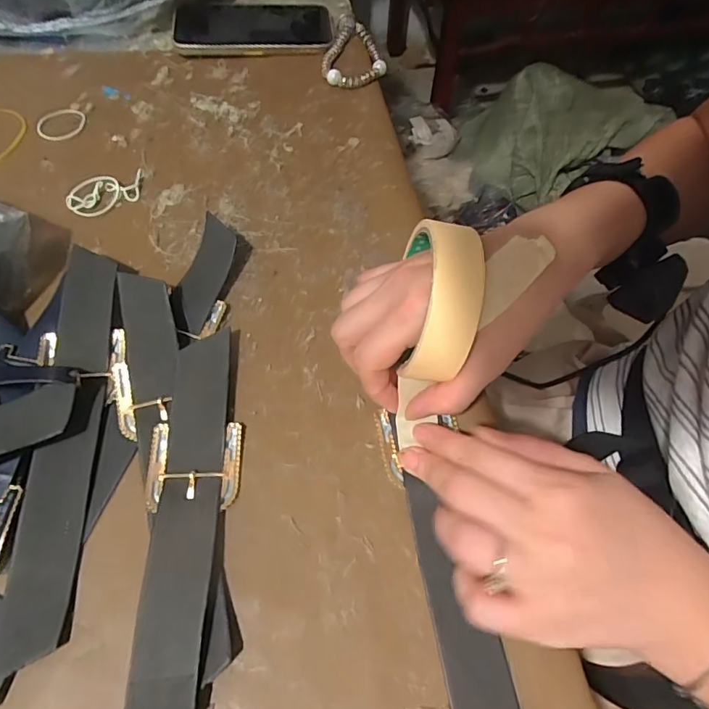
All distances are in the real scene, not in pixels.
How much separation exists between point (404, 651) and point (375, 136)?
0.374 m

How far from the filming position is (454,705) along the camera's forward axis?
23.2 cm

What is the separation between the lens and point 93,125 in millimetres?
411

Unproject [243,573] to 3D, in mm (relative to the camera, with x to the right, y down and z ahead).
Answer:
(-56, 110, 257)

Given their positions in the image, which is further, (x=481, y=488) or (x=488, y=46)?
(x=488, y=46)

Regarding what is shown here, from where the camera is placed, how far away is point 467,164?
1.179 metres

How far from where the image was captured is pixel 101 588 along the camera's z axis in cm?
25.2

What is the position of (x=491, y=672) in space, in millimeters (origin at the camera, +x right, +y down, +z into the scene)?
(64, 148, 240)

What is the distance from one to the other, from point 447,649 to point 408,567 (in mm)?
38

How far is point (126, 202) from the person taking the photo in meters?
0.370

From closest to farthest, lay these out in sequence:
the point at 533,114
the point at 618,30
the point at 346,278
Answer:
the point at 346,278 < the point at 533,114 < the point at 618,30

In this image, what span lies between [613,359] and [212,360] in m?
0.344

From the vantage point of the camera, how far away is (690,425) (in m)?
0.302

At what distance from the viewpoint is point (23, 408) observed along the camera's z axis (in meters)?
0.270

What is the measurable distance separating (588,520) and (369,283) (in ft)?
0.531

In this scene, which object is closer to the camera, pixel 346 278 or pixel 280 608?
pixel 280 608

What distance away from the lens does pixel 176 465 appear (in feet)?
0.901

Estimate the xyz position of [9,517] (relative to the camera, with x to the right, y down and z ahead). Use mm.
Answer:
(-176, 82, 259)

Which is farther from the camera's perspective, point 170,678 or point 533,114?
point 533,114

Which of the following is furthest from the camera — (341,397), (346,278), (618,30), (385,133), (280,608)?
(618,30)

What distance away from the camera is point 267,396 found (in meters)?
0.301

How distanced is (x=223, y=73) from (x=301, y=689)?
489 millimetres

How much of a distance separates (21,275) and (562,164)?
1.062 meters
